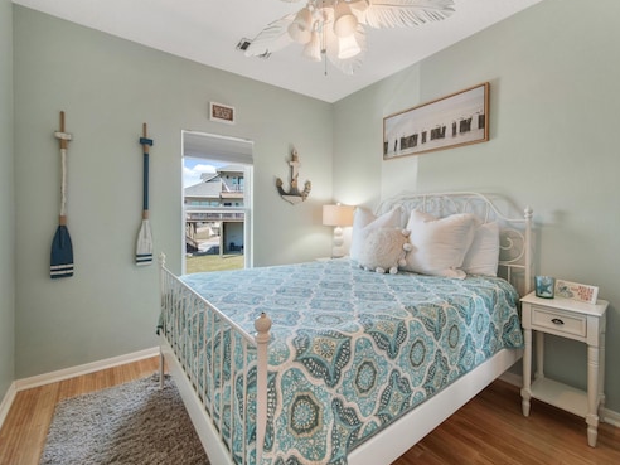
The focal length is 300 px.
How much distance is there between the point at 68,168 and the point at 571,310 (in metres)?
3.45

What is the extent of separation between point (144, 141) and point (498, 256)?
2.97m

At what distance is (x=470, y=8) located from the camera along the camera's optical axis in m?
2.04

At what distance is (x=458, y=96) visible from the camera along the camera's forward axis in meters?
2.45

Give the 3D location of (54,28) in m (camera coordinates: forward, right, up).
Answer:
(2.18, -1.91, 1.53)

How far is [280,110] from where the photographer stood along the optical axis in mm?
3382

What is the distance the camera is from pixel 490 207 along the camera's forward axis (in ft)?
7.58

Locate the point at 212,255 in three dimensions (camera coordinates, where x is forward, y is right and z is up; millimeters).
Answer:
(3295, -1070, -238)

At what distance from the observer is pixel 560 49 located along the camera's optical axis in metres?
1.92

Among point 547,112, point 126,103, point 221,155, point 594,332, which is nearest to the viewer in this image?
point 594,332

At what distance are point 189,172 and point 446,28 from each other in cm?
254

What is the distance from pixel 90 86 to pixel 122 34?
519mm

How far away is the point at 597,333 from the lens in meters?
1.58

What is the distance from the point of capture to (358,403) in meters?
1.08

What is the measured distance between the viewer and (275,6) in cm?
205

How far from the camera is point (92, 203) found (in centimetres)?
237

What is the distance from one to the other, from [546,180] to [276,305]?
201 cm

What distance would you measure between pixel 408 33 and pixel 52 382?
3.81 meters

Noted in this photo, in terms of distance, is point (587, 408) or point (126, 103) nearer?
point (587, 408)

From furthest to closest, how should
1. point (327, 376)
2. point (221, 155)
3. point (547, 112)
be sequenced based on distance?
point (221, 155) > point (547, 112) > point (327, 376)

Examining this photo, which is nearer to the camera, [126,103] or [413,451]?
[413,451]

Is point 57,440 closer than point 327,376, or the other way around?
point 327,376

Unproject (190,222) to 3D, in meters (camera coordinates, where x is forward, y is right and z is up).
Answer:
(2.98, -1.19, 0.11)
